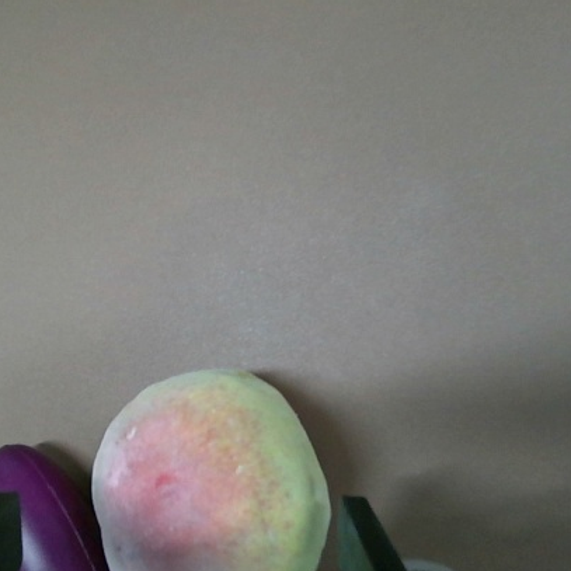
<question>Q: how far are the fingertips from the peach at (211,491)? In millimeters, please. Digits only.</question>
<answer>24</answer>
